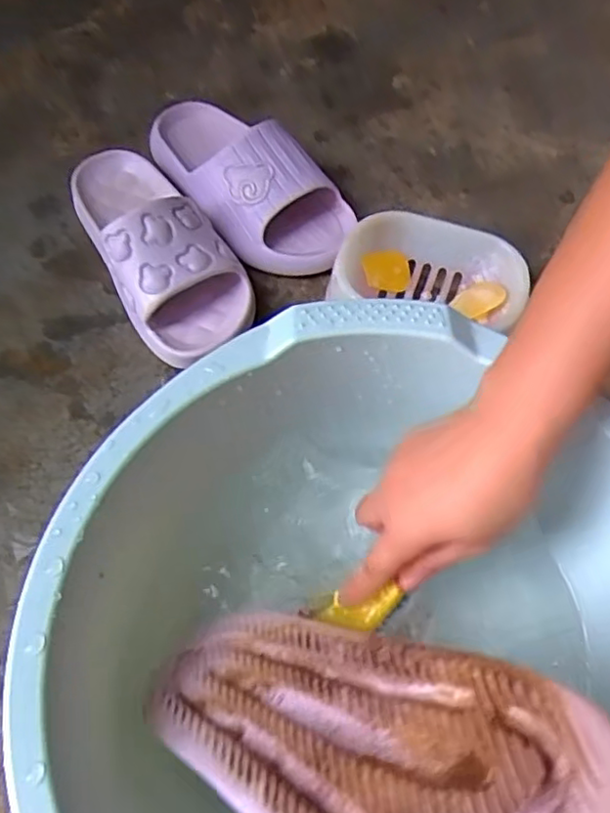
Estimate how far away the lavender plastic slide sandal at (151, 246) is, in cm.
57.0
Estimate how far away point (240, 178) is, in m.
0.578
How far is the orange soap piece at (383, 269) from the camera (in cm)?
56.4
